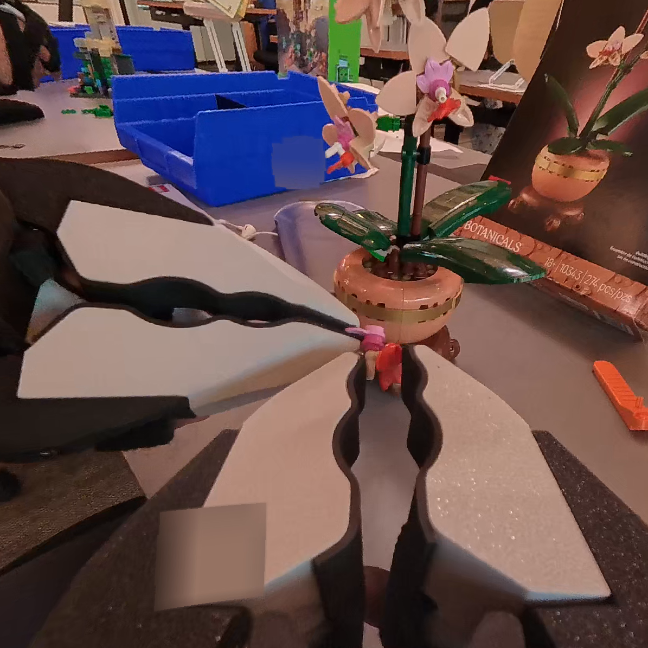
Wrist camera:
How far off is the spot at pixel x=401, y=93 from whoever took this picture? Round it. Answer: Around 20cm.
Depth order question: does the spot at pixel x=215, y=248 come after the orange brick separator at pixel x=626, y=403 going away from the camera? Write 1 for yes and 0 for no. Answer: 0
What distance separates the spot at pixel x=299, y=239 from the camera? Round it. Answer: Around 47cm.
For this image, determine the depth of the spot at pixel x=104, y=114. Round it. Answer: Around 98cm.
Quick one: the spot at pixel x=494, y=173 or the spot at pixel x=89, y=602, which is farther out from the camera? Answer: The spot at pixel x=494, y=173.
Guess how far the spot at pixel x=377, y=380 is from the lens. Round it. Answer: Around 30cm.
